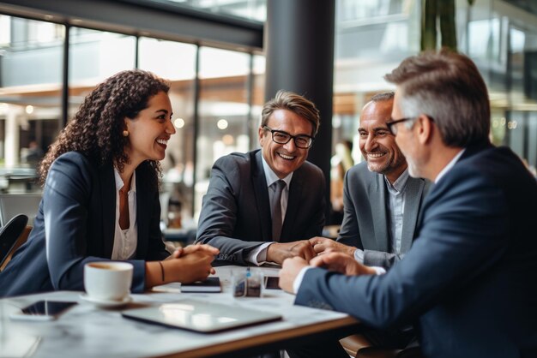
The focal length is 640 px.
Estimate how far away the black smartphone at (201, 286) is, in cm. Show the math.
Edge pixels: (180, 285), (221, 285)
Physical size across the line of sight ≈ 12.1 cm
Size in the image = 221 − 180 = 41 px
Distance from the camera = focal length × physical size / size in the image = 640 × 12.1 / 41 = 188.9 cm
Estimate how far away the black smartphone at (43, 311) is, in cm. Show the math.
Edge pixels: (10, 317), (76, 302)
Physical size across the line of sight ≈ 16.6 cm
Size in the image = √((76 − 10)² + (317 − 302)²) = 68 px
Distance from the camera = focal length × physical size / size in the image = 640 × 16.6 / 68 = 156.2 cm
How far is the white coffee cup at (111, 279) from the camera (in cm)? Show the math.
Edge pixels: (83, 280), (132, 280)
Physical size across the line of sight ≈ 12.3 cm
Size in the image = 132 − 83 = 49 px
Distance from the camera = focal length × physical size / size in the image = 640 × 12.3 / 49 = 160.7 cm
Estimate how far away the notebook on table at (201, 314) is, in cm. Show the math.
Edge pixels: (122, 312), (281, 318)
Physical size across the line of sight ≈ 38.1 cm
Size in the image = √((281 − 122)² + (318 − 312)²) = 159 px
Distance from the camera = focal length × physical size / size in the image = 640 × 38.1 / 159 = 153.4 cm
